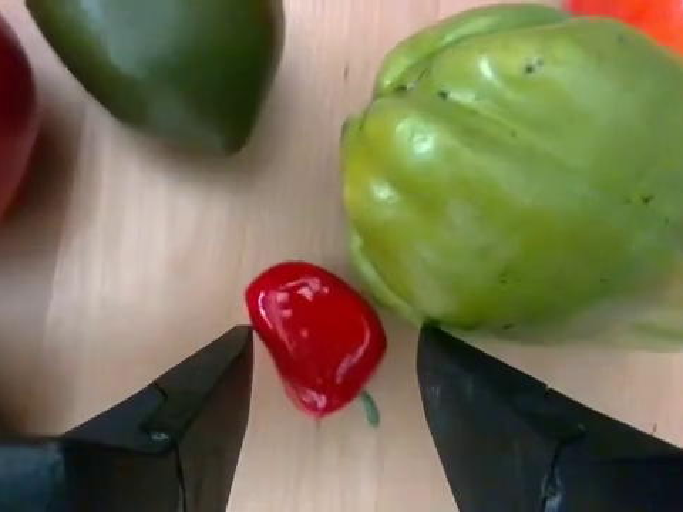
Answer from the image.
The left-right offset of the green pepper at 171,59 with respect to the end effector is 3.4 centimeters left.
